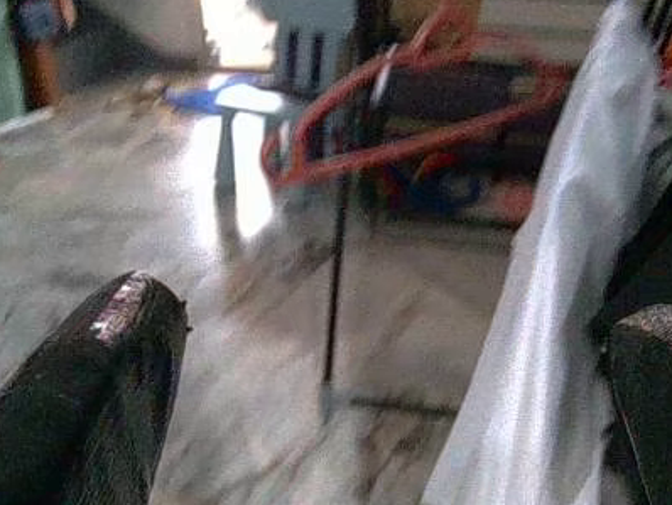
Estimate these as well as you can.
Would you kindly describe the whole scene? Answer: A reddish hanger and a long white piece of fabric hang near a thin dark upright pole, with a shiny, marbled floor below. In the background there are a pale bluish-grey piece of furniture, a blue object and some cluttered shelves, with bright light reflecting off the floor. Dark gripper fingers show at the lower left and right edges.
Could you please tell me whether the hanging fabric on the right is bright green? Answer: No, it is white.
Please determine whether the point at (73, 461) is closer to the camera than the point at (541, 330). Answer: Yes
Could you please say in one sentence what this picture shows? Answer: It shows a blurry indoor view of a reddish plastic hanger and a hanging white cloth above a pale, marbled floor, with dark gripper fingers at the edges.
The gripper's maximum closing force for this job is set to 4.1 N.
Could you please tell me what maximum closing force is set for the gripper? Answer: The maximum closing force is set to 4.1 N.
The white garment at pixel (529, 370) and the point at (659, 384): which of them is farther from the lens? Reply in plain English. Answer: The farther one is the white garment at pixel (529, 370).
